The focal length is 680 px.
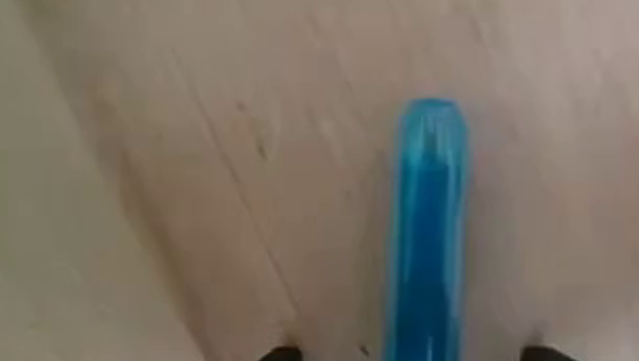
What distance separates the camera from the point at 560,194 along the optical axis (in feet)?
0.316

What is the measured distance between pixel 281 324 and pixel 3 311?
42 millimetres

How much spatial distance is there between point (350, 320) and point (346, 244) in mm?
12

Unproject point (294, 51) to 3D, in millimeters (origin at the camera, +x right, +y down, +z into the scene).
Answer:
(-3, -17, 94)

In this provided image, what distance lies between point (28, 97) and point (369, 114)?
0.153 feet

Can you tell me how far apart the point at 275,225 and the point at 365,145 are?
0.017m

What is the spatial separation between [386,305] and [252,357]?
0.074 ft

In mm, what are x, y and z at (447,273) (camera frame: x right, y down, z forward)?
(19, 13, 96)

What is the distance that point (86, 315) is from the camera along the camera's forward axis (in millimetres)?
103

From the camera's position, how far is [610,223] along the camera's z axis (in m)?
0.097

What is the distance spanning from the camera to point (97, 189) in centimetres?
9.9

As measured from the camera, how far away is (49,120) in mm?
97

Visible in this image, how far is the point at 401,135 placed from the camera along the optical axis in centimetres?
9.5

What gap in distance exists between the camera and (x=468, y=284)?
10.0 centimetres

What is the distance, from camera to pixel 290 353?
99 mm

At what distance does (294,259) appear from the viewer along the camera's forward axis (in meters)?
0.100

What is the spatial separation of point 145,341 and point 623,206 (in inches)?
2.93

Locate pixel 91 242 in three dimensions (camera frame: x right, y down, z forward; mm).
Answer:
(-33, 9, 101)
